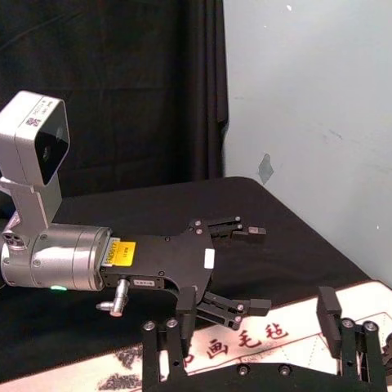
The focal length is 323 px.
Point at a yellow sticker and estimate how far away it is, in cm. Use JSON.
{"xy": [123, 252], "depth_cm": 29.1}
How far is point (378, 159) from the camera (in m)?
0.457
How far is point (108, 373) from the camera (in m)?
0.334
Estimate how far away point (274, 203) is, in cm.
69.3
